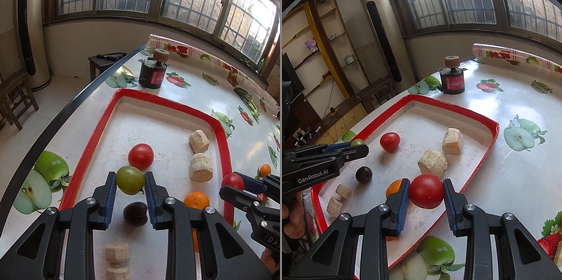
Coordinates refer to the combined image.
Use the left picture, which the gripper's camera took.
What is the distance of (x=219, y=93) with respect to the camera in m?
0.374

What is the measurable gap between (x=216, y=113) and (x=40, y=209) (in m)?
0.391

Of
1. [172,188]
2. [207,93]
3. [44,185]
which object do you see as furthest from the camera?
[207,93]

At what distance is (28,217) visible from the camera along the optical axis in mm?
92

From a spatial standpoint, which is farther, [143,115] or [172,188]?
[143,115]

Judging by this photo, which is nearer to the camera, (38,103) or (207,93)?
(207,93)

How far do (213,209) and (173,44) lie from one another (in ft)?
1.654

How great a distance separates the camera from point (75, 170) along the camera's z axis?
0.401 feet

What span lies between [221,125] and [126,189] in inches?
8.42

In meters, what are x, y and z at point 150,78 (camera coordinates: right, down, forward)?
(0.025, -0.135, 0.269)

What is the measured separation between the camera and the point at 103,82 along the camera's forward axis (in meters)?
0.234

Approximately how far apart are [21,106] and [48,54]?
837 mm

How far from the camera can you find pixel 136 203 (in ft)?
0.415

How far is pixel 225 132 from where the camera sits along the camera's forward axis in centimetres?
25.9

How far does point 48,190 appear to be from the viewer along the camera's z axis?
0.401 ft

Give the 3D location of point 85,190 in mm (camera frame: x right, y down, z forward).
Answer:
(-65, 60, 140)

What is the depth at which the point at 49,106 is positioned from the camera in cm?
118.2
